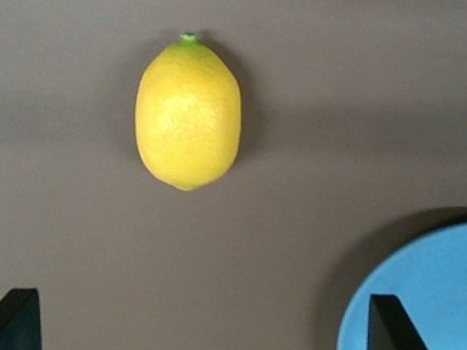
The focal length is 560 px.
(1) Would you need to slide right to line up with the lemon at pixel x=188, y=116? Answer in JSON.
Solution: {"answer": false}
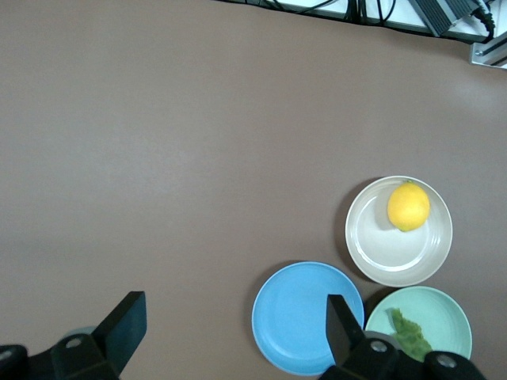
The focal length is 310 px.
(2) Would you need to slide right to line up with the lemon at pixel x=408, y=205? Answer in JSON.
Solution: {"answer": true}
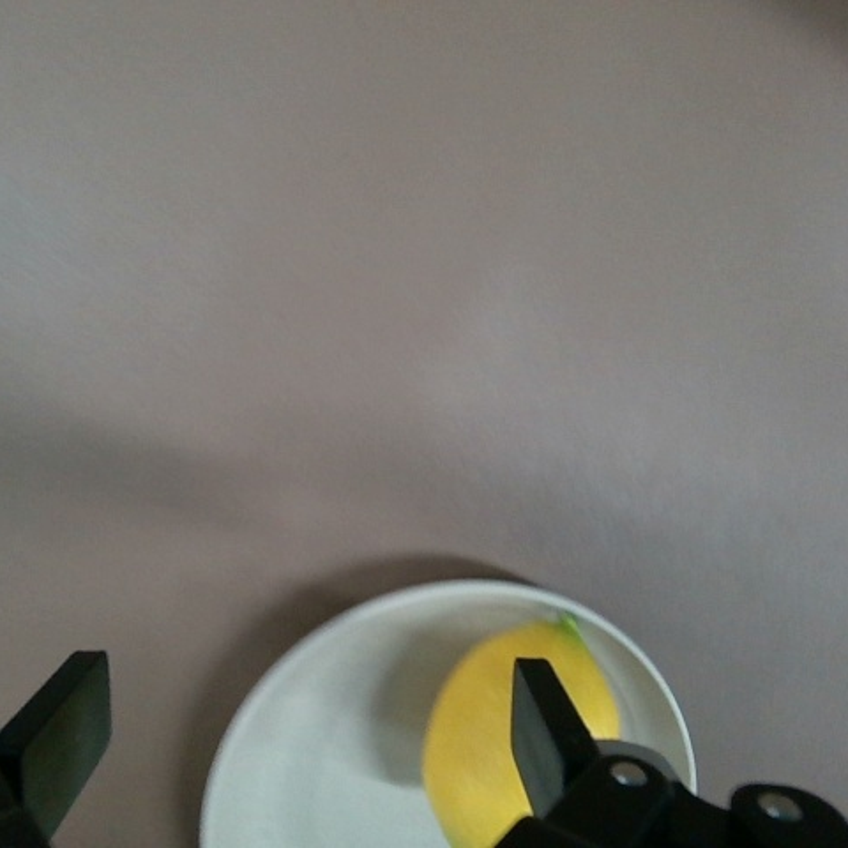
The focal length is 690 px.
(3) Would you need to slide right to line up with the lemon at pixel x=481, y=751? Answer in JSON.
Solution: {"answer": true}
